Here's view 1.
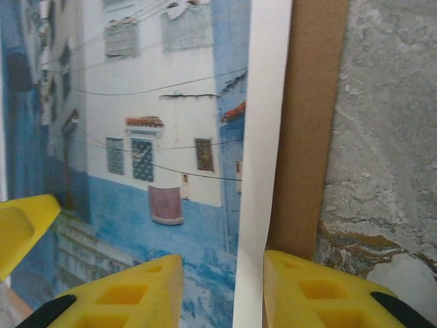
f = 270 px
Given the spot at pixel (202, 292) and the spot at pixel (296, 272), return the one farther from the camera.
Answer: The spot at pixel (202, 292)
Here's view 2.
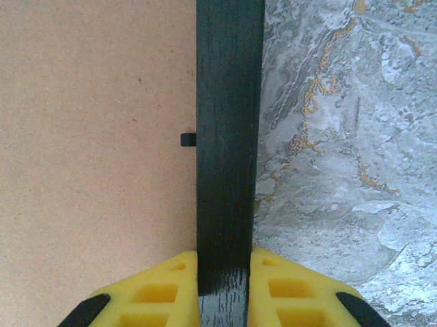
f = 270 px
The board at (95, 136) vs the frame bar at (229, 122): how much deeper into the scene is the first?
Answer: About 0.034 m
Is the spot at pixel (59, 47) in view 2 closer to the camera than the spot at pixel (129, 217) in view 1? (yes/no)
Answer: Yes
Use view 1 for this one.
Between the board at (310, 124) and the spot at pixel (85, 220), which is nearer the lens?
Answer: The board at (310, 124)
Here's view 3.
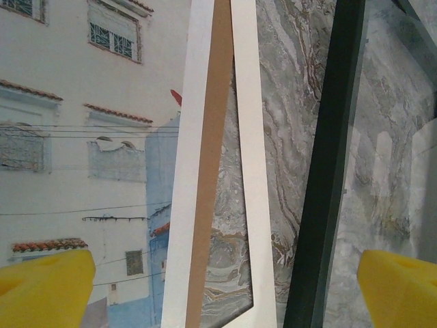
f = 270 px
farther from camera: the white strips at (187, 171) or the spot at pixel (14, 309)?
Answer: The white strips at (187, 171)
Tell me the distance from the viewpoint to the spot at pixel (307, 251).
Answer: About 0.230 m
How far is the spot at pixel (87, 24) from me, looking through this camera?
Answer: About 0.128 m
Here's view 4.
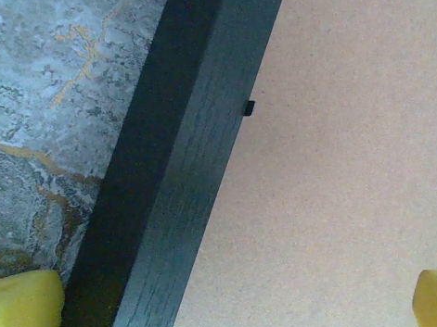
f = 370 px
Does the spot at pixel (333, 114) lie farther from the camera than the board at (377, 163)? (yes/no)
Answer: No
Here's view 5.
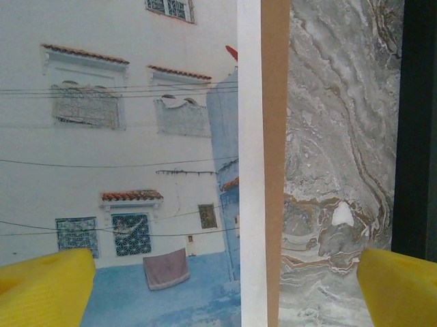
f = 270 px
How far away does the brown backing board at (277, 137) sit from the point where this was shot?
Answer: About 0.168 m
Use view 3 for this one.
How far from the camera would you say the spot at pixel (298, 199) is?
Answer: About 0.236 m
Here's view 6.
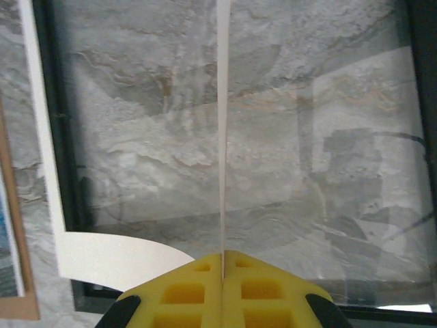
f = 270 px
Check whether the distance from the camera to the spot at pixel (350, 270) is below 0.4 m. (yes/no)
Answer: Yes
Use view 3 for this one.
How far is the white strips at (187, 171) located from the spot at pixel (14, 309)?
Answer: About 0.112 m
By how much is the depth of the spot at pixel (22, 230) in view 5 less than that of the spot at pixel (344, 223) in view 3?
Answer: 0.171 m
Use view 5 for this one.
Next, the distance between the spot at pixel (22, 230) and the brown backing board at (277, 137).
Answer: About 0.139 m
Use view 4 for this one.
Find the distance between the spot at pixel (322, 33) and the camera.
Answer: About 0.139 m
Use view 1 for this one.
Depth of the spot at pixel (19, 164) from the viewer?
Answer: About 0.236 m
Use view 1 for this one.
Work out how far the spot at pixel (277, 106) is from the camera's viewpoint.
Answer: About 0.092 m
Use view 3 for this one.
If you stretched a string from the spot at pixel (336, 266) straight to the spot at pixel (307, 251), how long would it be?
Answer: About 0.076 m
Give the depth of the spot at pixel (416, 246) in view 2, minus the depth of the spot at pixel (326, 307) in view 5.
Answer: -0.079 m
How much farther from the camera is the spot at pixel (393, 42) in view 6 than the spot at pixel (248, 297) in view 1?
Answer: 0.075 m
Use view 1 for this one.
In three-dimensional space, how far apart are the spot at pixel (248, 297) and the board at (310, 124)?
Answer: About 0.070 m
